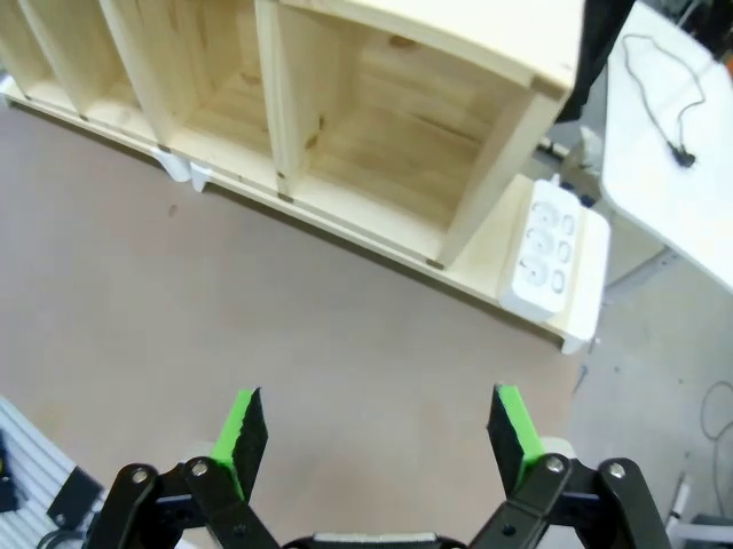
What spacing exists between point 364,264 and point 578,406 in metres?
1.28

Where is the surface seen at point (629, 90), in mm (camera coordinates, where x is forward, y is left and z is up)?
(783, -630, 465)

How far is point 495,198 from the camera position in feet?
1.07

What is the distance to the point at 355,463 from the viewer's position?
0.43 meters

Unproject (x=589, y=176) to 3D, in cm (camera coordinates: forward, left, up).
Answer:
(167.1, -101.2, 48.9)

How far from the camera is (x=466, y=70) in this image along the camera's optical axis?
1.369 feet

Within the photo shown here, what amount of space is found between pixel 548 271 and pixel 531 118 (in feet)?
0.82

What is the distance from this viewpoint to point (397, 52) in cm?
43.2

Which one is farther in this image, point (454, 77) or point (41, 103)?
point (41, 103)

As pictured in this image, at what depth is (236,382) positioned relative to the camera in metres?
0.45

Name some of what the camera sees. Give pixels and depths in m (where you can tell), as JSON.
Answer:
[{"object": "cable", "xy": [655, 70]}, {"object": "small black plug", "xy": [685, 158], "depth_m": 0.727}, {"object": "white table", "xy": [676, 195], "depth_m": 0.678}, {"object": "white power strip", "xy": [549, 245], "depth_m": 0.459}]

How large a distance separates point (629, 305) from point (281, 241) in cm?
164.8

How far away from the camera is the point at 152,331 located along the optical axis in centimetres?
45.9

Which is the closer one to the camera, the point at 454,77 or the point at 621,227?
the point at 454,77

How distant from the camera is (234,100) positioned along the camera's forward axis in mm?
510

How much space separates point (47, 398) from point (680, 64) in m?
1.74

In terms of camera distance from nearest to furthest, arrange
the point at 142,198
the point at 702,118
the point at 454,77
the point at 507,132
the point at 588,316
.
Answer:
the point at 507,132 → the point at 454,77 → the point at 588,316 → the point at 142,198 → the point at 702,118

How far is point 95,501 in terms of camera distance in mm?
477
